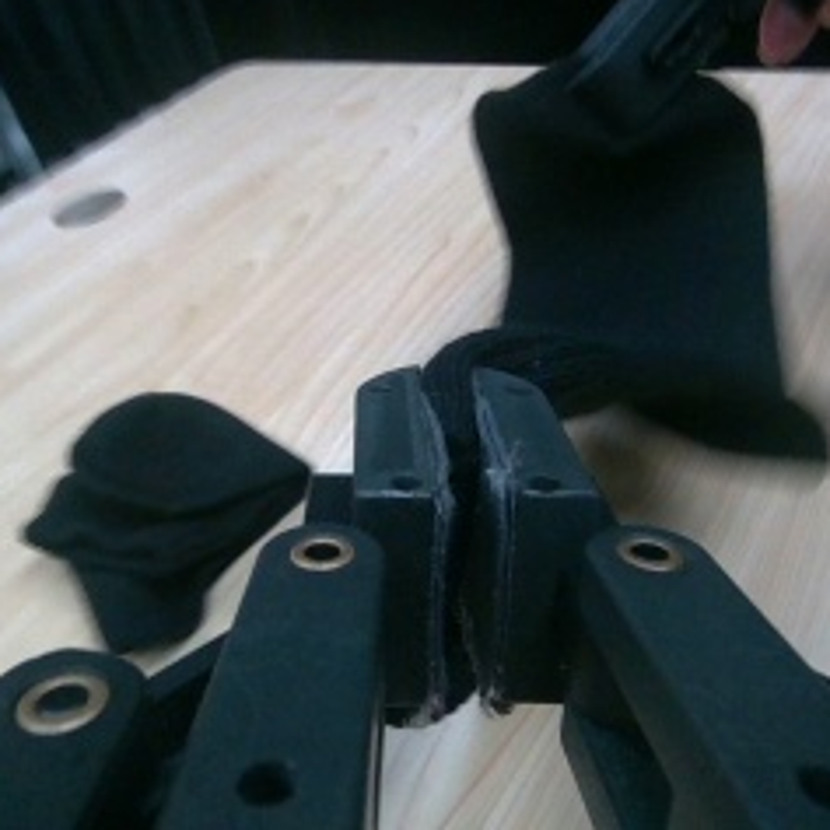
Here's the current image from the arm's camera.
Q1. How wide is the small black cloth @ <183, 485> from the gripper's point of view? Give it in centimeters.
A1. 6.4 centimeters

Q2. Estimate the distance from the camera to the small black cloth @ <183, 485>. Give it in centimeters.
A2. 24.2 centimeters

